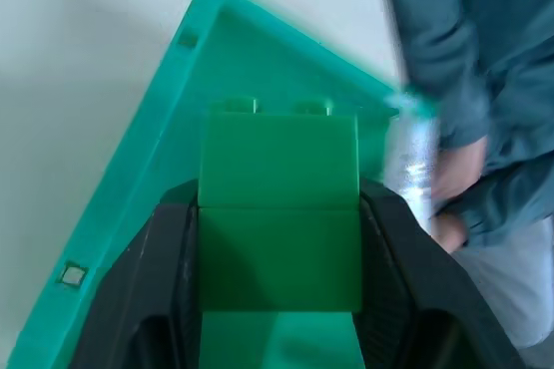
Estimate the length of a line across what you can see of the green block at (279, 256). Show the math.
Physical span ≈ 1.9 cm
Opposite edges: (279, 310), (280, 209)
Span in the image = √((280 − 279)² + (310 − 209)²) = 101 px
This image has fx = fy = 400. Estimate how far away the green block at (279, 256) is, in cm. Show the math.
Distance = focal length × physical span / span in the image = 400 × 1.9 / 101 = 7.5 cm
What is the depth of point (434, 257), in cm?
6.3
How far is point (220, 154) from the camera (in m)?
0.081
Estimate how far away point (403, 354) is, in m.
0.060
